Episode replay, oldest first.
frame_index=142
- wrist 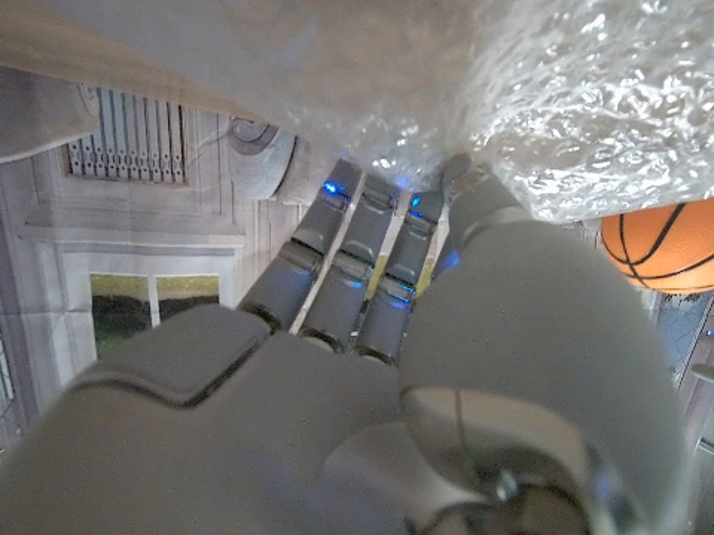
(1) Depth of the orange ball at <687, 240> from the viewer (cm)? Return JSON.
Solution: {"estimate_cm": 23.8}
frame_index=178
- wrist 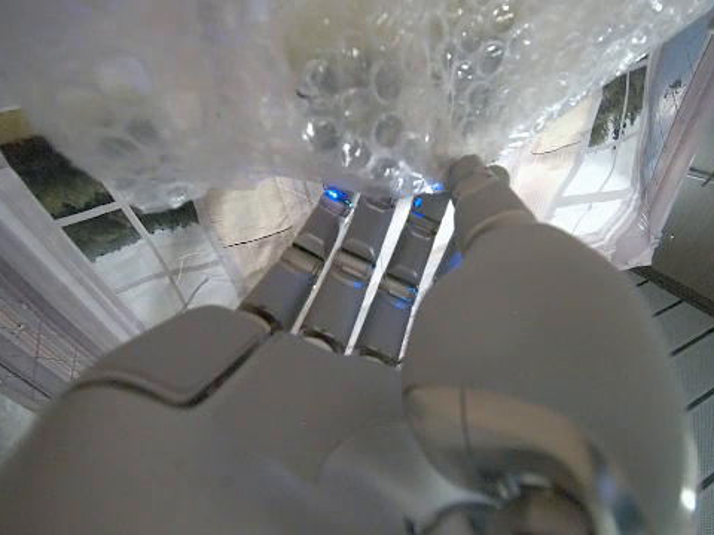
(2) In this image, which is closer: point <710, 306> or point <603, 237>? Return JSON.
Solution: {"estimate": "point <603, 237>"}
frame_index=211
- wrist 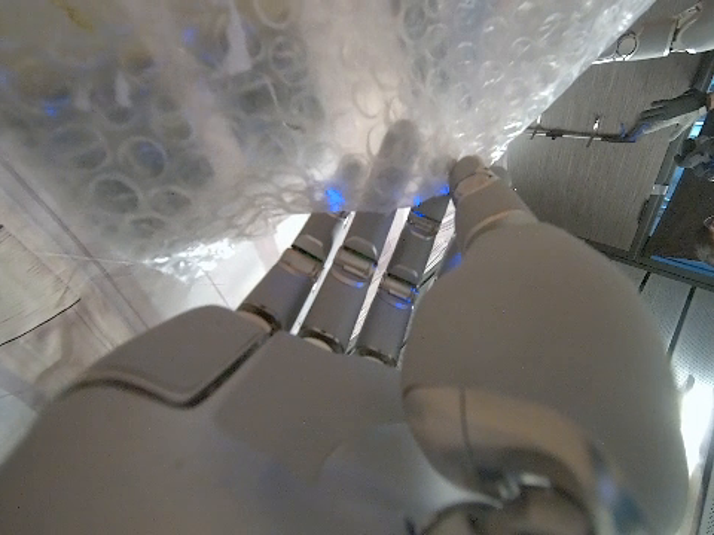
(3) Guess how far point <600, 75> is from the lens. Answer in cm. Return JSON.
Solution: {"estimate_cm": 159.1}
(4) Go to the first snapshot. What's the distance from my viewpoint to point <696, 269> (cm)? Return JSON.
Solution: {"estimate_cm": 23.9}
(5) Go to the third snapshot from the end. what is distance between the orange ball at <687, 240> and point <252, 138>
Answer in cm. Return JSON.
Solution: {"estimate_cm": 49.4}
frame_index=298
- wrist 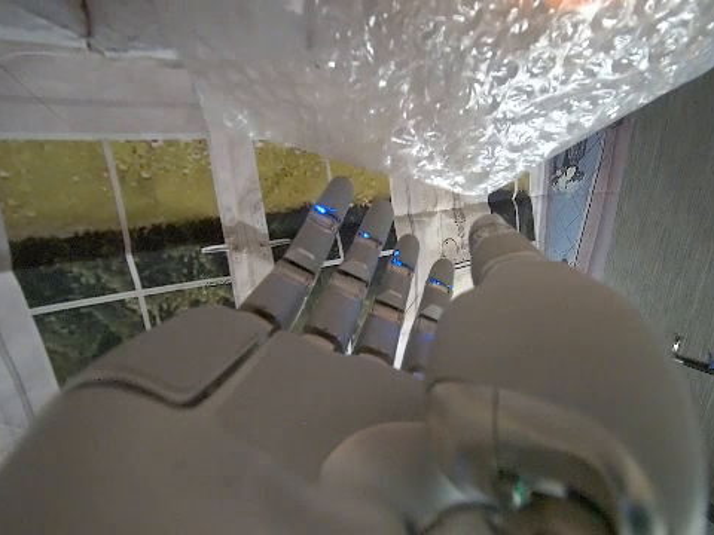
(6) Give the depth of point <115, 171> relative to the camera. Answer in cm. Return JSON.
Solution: {"estimate_cm": 30.3}
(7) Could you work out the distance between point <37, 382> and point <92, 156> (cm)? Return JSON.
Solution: {"estimate_cm": 18.3}
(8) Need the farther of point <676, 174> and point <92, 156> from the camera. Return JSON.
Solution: {"estimate": "point <676, 174>"}
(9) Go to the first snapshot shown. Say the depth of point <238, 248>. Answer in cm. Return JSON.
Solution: {"estimate_cm": 51.9}
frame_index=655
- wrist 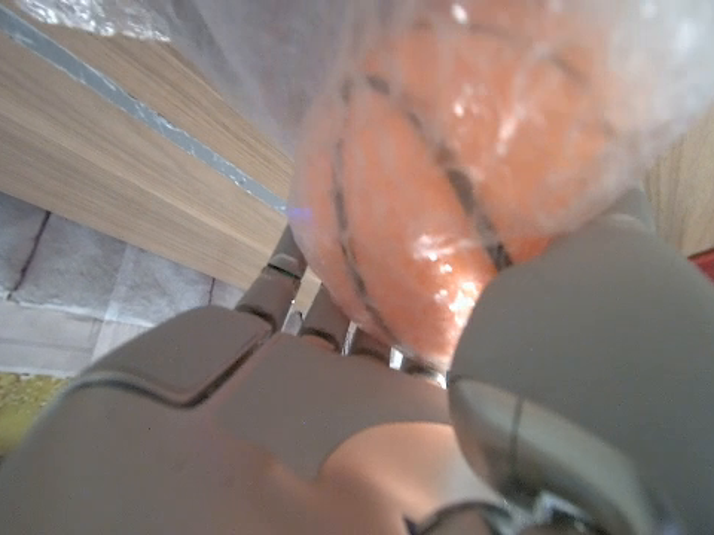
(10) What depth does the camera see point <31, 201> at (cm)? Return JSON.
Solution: {"estimate_cm": 35.3}
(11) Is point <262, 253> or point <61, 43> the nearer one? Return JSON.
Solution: {"estimate": "point <61, 43>"}
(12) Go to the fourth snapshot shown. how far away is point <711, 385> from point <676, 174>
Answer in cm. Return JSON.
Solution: {"estimate_cm": 88.3}
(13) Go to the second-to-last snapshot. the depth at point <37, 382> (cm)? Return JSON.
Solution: {"estimate_cm": 30.2}
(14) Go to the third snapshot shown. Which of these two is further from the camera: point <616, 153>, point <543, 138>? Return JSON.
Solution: {"estimate": "point <543, 138>"}
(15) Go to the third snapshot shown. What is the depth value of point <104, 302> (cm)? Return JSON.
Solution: {"estimate_cm": 45.7}
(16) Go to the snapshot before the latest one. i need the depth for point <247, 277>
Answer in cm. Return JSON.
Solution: {"estimate_cm": 34.0}
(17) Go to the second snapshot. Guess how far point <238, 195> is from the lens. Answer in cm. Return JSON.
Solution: {"estimate_cm": 51.4}
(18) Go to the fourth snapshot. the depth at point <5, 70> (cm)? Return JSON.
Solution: {"estimate_cm": 26.7}
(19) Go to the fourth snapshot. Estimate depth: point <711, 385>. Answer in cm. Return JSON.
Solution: {"estimate_cm": 133.1}
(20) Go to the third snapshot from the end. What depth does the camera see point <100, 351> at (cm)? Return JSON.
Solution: {"estimate_cm": 47.2}
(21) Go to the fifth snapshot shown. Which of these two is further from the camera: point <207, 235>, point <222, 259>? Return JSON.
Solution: {"estimate": "point <222, 259>"}
